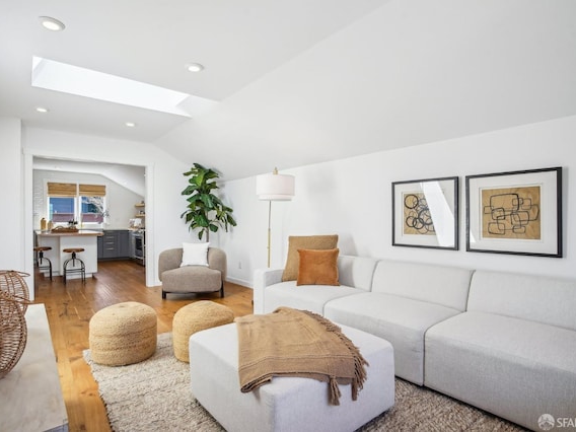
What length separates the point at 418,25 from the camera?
2109mm

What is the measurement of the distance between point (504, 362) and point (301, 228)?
2.94 meters

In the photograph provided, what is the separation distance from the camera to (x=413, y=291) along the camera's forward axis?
2.92 metres

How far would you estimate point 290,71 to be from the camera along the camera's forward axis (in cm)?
285

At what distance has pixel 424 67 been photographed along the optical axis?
7.89 ft

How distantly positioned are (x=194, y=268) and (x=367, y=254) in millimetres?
2400

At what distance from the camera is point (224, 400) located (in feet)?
5.69

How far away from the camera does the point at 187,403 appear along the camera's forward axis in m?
2.06

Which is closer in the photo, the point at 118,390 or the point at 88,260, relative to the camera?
the point at 118,390

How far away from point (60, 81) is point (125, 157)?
2.04 m

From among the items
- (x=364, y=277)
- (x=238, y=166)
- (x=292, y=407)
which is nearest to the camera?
(x=292, y=407)

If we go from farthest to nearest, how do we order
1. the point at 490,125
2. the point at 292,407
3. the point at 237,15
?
1. the point at 490,125
2. the point at 237,15
3. the point at 292,407

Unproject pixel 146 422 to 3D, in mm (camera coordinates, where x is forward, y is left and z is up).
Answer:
(1867, 776, -1131)

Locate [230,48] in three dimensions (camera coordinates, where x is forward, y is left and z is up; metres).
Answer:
(2.51, 0.42, 1.23)

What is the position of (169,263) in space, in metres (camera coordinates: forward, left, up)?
(4.81, 1.67, -0.67)

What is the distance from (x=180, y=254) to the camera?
498 centimetres

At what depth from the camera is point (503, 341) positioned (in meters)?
1.95

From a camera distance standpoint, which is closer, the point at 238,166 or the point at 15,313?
the point at 15,313

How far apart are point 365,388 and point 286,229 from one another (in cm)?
315

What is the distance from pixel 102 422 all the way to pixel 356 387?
1405 millimetres

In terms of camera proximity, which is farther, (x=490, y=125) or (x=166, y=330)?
(x=166, y=330)

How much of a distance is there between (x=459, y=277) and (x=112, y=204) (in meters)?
9.09

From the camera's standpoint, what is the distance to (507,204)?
272 centimetres
